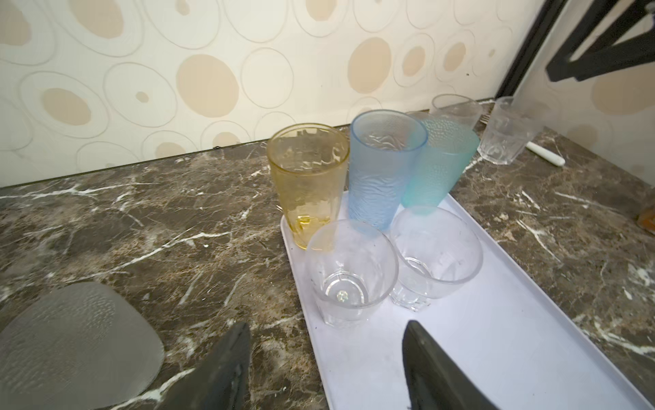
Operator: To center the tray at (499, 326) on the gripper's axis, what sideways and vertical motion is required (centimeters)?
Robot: Move the gripper 19.5 cm right and 13.8 cm down.
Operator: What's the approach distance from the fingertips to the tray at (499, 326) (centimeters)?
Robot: I'd say 10.7 cm.
